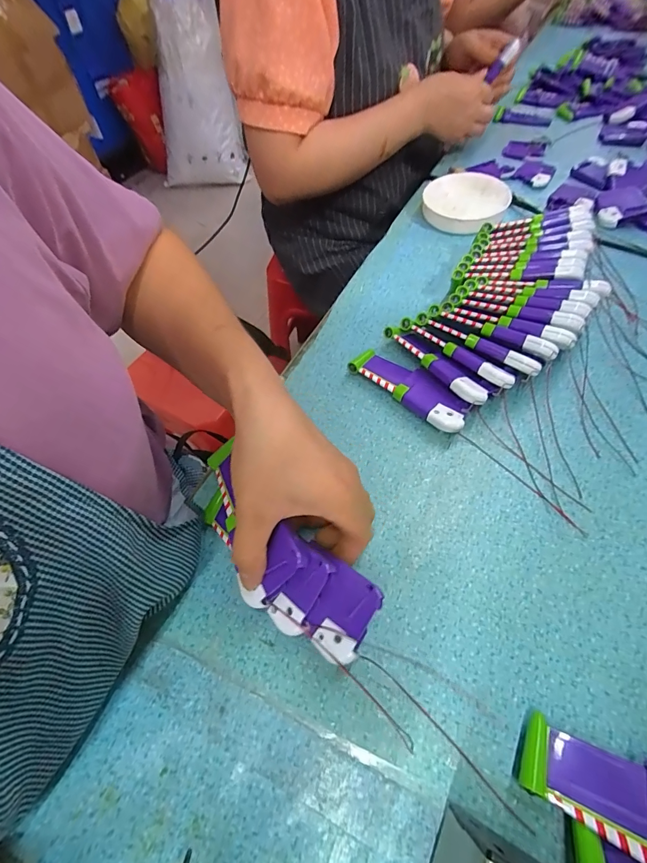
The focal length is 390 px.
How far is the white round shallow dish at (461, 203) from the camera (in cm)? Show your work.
Endpoints: (421, 203), (510, 203)
Physical size ≈ 11.5 cm
Size in pixels = 510 - 421 = 89 px
Depth = focal length · physical size / size in pixels = 390 · 11.5 / 89 = 50.4 cm
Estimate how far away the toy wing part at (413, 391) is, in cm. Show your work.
Endpoints: (358, 355), (464, 426)
Physical size ≈ 11.8 cm
Size in pixels = √((464 - 358)² + (426 - 355)²) = 128 px
Depth = focal length · physical size / size in pixels = 390 · 11.8 / 128 = 36.0 cm
